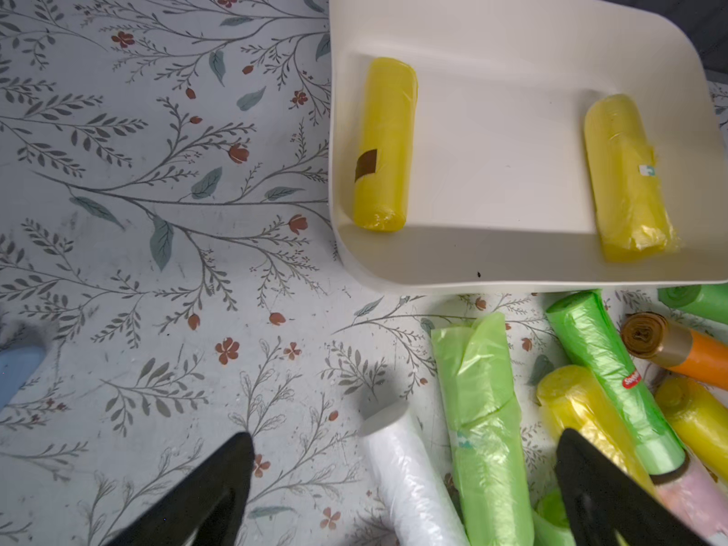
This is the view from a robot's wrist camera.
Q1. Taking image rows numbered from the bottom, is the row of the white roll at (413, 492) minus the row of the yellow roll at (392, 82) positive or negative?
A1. negative

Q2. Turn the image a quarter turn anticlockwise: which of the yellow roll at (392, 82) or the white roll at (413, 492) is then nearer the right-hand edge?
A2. the white roll

